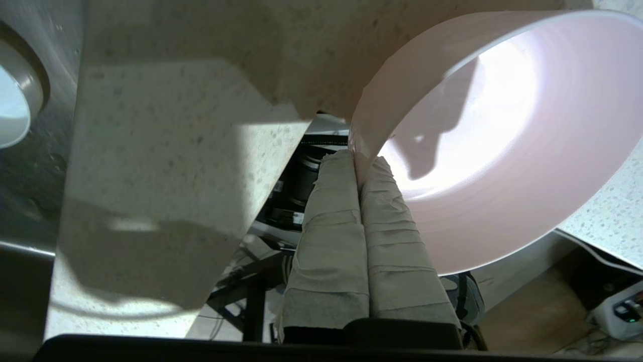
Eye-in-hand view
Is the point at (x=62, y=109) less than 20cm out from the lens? No
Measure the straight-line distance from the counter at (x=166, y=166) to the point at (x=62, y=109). 28.2cm
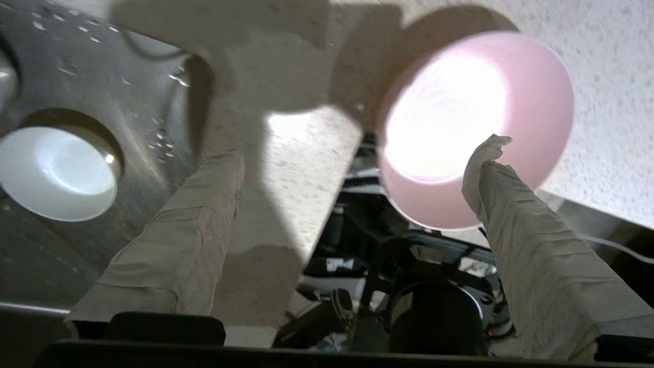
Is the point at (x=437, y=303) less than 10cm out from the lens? No
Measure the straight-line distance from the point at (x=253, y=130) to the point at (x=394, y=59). 10.7cm
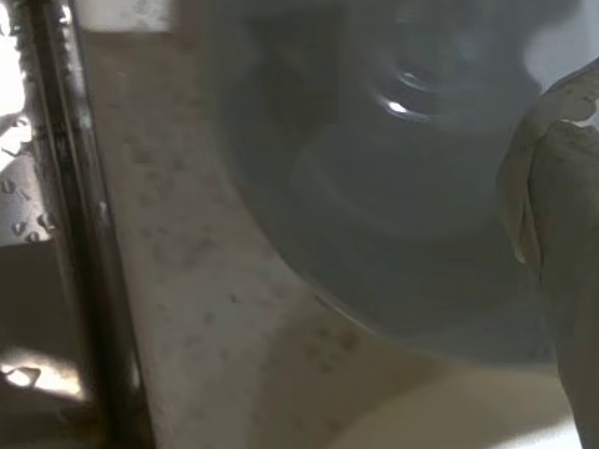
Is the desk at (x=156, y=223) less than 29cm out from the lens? Yes
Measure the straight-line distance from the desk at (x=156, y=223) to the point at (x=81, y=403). 24.4cm
